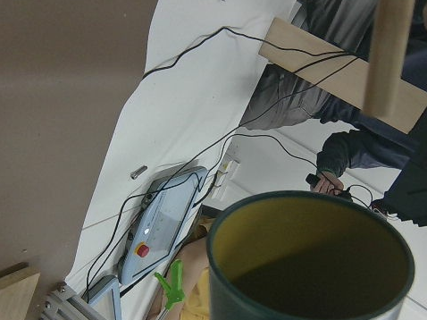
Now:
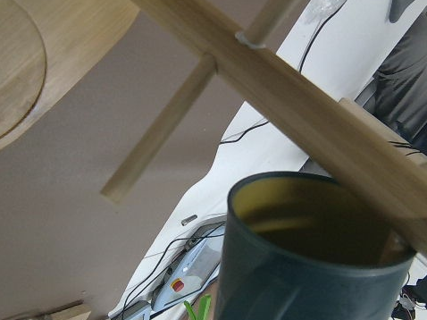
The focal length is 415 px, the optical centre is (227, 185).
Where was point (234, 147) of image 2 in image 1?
[170, 76]
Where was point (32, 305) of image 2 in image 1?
out of view
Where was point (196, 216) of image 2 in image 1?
[146, 167]
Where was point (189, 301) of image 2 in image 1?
[161, 272]
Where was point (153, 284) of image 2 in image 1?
[115, 254]
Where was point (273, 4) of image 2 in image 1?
out of view
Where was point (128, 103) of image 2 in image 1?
out of view
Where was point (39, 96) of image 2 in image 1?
out of view
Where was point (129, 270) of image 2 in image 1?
[77, 220]
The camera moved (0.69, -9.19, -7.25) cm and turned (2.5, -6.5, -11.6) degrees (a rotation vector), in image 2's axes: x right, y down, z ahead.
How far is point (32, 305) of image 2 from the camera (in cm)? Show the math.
In image 1: out of view, so can't triangulate
Estimated depth ≈ 49.1 cm
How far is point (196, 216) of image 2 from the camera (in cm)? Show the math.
In image 1: (146, 167)
Lens distortion: small
With the camera's turn undone = (146, 167) rotated by (-2.5, 6.5, 11.6) degrees = (197, 174)
Parallax in y = 174 − 216 = -42 px
Pixels from centre = 174 − 185 = -11 px
Depth = (focal length × move down − pixels from centre × move ahead) / parallax = (415 × (-9.19) − (-11) × (-7.25)) / (-42) = (-3813.85 − 79.75) / (-42) = -3893.6 / (-42) = 92.7 cm
